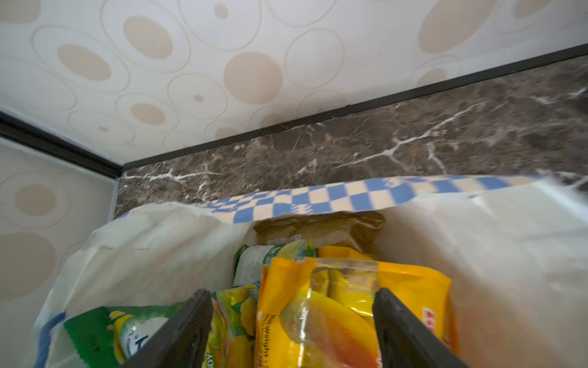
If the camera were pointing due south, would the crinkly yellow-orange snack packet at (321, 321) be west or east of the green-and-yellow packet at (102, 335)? west
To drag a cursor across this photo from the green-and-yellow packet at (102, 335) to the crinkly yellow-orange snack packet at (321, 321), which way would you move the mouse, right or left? right
